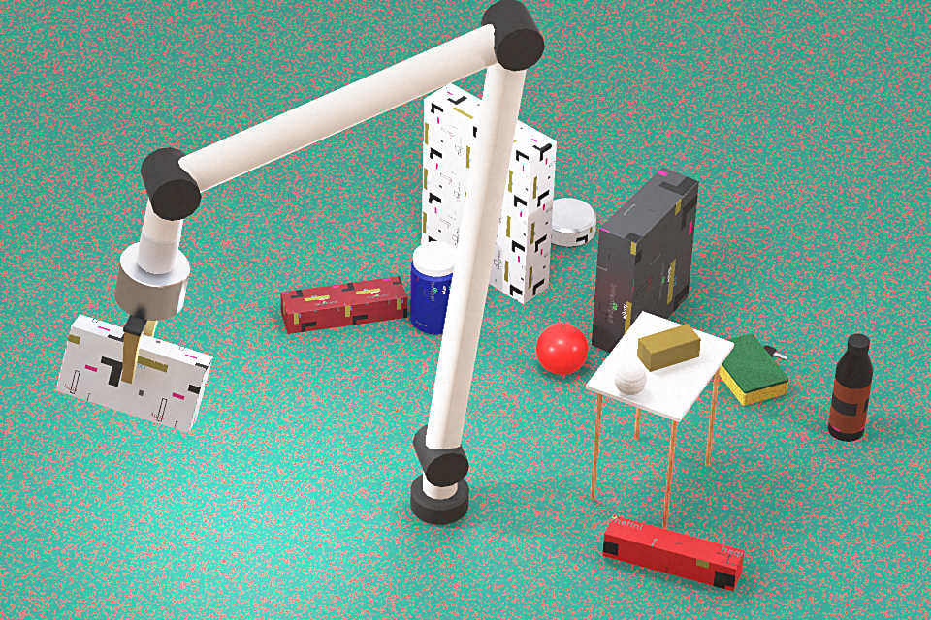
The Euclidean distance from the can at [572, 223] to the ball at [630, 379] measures 2.1 feet.
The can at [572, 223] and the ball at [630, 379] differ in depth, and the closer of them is the ball.
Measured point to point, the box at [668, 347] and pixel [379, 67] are 3.6 feet apart.
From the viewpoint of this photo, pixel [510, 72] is 11.3 feet away.
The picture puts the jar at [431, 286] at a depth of 13.5 feet.
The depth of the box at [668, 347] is 12.5 feet.
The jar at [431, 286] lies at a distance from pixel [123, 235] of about 1.7 feet.
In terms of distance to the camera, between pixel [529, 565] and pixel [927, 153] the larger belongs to pixel [927, 153].
